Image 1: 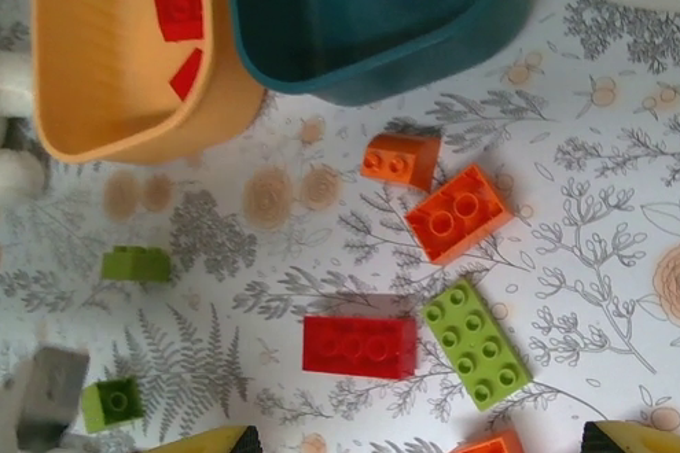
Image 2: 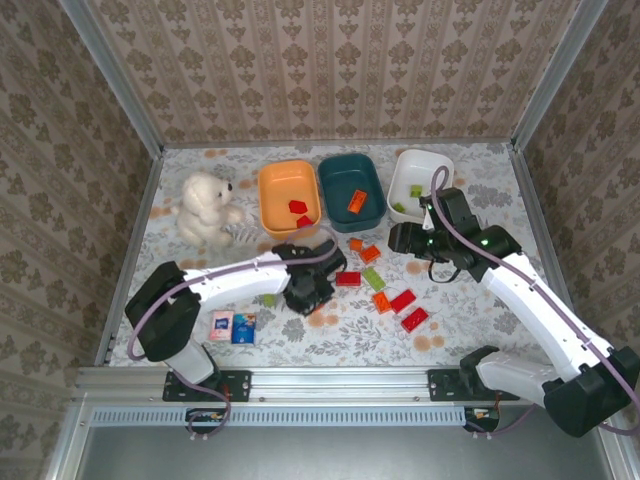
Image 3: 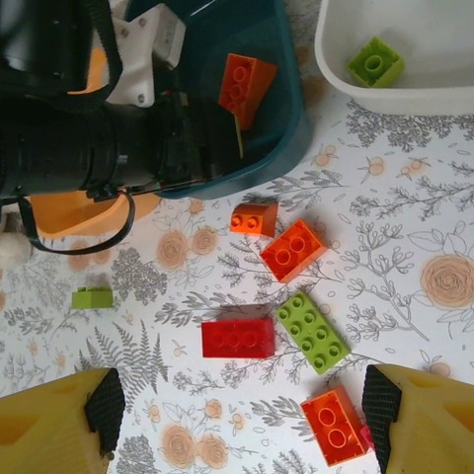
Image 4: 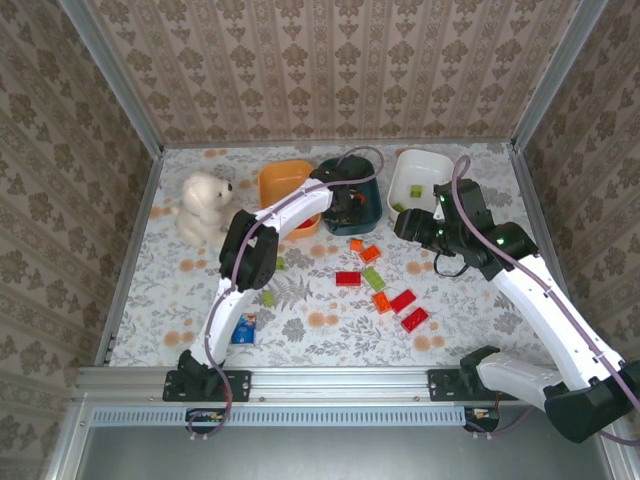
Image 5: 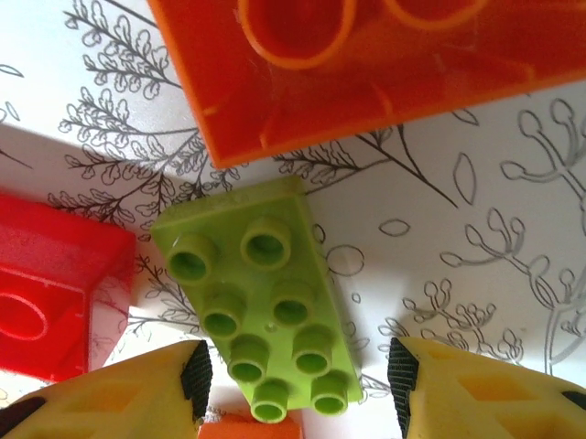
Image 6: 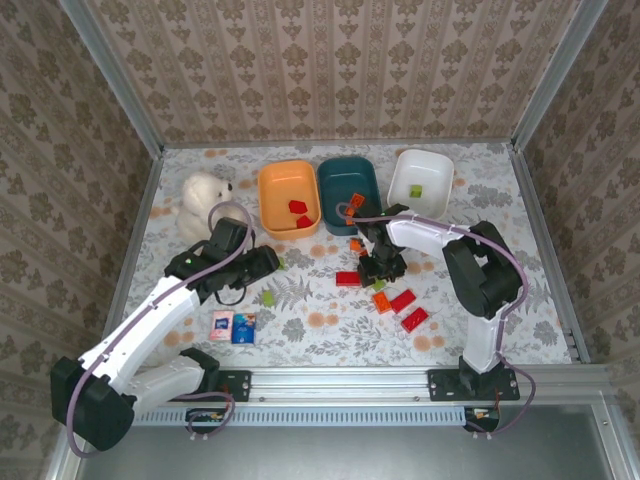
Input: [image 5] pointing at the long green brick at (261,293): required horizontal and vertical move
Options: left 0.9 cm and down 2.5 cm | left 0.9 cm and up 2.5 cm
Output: left 0.9 cm and up 2.5 cm
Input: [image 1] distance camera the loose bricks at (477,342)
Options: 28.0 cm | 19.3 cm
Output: 28.0 cm
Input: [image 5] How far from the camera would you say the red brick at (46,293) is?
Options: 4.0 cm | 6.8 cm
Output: 6.8 cm
